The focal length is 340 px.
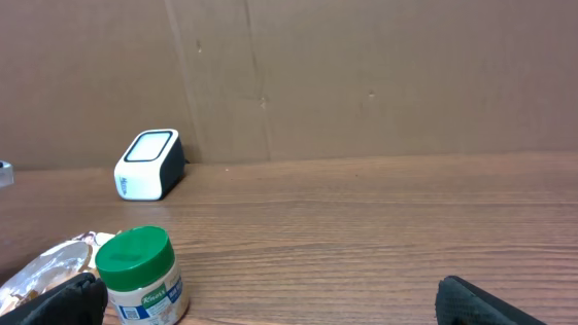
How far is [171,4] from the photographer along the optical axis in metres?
0.58

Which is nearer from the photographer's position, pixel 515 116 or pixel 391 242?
pixel 391 242

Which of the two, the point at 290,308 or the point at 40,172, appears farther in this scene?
the point at 40,172

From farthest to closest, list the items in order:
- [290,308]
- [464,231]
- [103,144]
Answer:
[103,144]
[464,231]
[290,308]

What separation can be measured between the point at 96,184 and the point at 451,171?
66.7cm

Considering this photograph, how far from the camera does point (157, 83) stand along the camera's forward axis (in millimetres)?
648

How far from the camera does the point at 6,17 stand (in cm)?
65.2

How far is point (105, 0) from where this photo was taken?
1.960 ft

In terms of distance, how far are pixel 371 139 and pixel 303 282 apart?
0.34 meters

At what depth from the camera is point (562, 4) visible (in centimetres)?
48.3

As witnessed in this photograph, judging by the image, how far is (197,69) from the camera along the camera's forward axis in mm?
620

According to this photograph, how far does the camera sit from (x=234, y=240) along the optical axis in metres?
0.43

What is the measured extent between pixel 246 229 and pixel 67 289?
1.254 feet

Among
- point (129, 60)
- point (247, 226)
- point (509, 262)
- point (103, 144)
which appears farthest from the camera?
point (103, 144)

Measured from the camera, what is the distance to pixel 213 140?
67.6 cm

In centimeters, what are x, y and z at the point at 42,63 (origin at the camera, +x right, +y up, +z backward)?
(-51.7, 20.9, -68.1)

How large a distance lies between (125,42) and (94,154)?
28.3cm

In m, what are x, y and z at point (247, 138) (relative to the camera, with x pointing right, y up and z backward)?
(-0.082, 0.048, -0.661)

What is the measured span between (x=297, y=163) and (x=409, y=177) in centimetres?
20.6

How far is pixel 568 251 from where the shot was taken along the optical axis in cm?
35.2

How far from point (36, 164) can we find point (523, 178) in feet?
3.35

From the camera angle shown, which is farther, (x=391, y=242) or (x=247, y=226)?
(x=247, y=226)

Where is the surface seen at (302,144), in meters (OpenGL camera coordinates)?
(0.025, 0.034, -0.645)
